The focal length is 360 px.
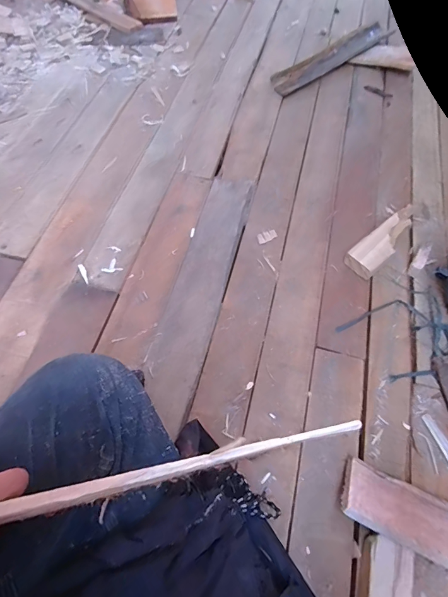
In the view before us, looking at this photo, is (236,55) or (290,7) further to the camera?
(290,7)

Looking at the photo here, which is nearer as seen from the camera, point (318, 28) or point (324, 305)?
point (324, 305)

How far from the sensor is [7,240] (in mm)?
705

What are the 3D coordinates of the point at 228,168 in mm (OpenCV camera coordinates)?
(11, -304, 838)

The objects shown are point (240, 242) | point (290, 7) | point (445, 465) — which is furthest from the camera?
point (290, 7)

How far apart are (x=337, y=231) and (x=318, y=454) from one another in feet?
1.431

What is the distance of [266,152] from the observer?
2.848ft

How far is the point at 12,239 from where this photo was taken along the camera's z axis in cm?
70.7

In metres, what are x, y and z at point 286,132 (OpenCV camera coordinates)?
(0.158, -0.418, 0.903)

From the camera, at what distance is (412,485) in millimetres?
503

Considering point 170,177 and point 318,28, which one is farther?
point 318,28

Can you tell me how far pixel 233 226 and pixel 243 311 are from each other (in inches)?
7.86

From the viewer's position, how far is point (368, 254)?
67.8 cm

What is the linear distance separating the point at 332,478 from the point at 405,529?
102 millimetres

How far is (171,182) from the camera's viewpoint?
806 millimetres

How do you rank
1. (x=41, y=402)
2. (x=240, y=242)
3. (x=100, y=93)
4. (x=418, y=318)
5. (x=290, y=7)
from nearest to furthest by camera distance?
(x=41, y=402) < (x=418, y=318) < (x=240, y=242) < (x=100, y=93) < (x=290, y=7)

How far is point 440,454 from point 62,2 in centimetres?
155.6

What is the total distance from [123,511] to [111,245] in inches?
19.78

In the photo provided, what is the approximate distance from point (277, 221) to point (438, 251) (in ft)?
1.074

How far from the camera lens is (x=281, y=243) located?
728 millimetres

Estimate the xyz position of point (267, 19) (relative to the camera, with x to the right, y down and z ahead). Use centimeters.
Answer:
(14.1, -89.7, 115.3)

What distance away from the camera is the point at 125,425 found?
342 mm

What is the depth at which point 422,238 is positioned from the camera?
0.746 m
